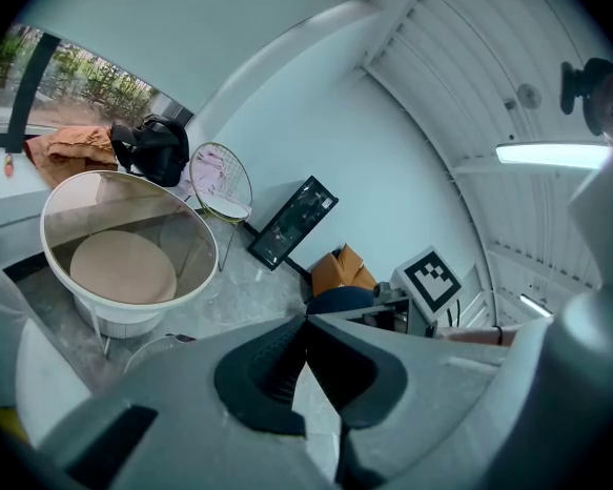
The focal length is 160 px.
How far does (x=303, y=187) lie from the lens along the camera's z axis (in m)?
1.534

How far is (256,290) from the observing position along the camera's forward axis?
1351mm

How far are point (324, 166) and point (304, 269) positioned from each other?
1.434 meters

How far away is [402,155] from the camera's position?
6.018 ft

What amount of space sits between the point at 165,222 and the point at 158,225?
0.046 m

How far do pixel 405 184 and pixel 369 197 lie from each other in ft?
1.975

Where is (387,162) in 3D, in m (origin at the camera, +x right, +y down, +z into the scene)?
(1.104, -1.113, 1.863)

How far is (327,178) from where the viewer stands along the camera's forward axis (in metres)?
1.905

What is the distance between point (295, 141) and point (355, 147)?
0.771m

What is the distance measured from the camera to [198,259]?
23.51 inches

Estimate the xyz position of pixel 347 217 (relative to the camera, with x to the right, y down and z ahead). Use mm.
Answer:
(553, -374, 2078)

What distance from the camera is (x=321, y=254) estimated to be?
2.229 meters

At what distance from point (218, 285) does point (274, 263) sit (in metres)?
0.804

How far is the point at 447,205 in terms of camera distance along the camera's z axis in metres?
2.093

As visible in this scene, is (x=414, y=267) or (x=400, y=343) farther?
(x=414, y=267)

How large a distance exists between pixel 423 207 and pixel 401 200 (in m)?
0.443

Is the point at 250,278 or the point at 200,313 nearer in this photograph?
the point at 200,313

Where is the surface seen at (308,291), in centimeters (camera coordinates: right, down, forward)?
(2.9, 62.8, 208.5)

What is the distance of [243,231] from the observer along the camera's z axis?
1.977 metres

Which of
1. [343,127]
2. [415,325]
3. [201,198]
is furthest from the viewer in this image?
[343,127]

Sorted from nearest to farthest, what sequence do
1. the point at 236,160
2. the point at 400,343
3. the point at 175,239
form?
the point at 400,343
the point at 175,239
the point at 236,160

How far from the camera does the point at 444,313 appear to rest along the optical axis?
0.120 meters
